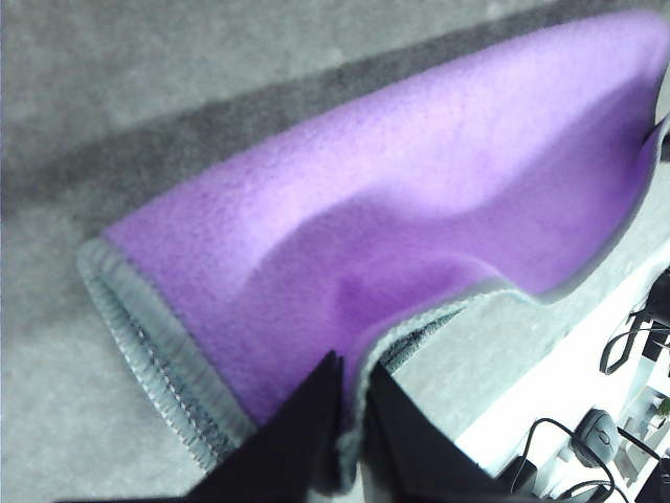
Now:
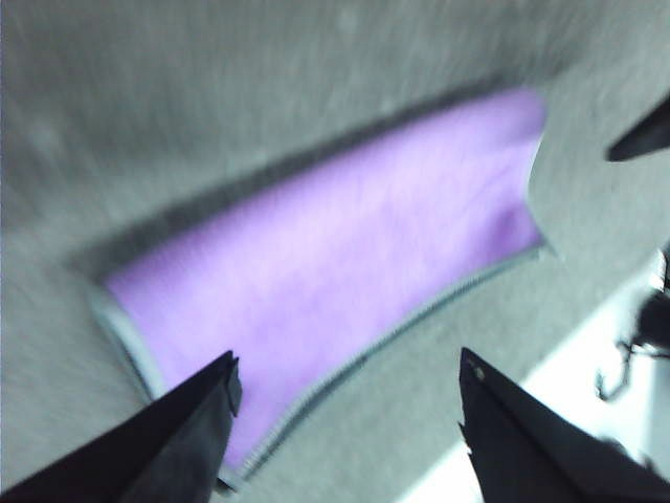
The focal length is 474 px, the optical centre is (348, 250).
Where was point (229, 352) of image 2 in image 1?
on the gripper
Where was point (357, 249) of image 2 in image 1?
[431, 200]
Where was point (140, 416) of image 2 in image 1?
on the gripper
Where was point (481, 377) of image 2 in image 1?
on the gripper
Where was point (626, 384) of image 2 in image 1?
[624, 358]
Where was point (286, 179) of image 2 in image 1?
[361, 90]
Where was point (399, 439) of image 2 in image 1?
hidden
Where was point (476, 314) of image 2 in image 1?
hidden
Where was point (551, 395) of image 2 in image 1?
[566, 371]
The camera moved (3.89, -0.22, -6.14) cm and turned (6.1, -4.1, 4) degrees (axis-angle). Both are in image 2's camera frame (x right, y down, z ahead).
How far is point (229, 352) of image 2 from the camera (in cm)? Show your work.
Same point in image 1: it moves with the camera, so can't triangulate
Estimated depth ≈ 12.3 cm
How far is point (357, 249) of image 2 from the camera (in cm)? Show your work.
Same point in image 1: (431, 200)
Lens distortion: small
Corrected for the turn = (431, 200) rotated by (-6.1, 4.1, -4) degrees = (464, 243)
Parallax in x = 464 - 357 = 107 px
Pixels from centre = 464 - 348 = 116 px
Depth = (focal length * move right - pixels from centre * move ahead) / parallax = (474 * 3.89 - 116 * (-6.14)) / 107 = (1843.86 - (-712.24)) / 107 = 2556.1 / 107 = 23.9 cm
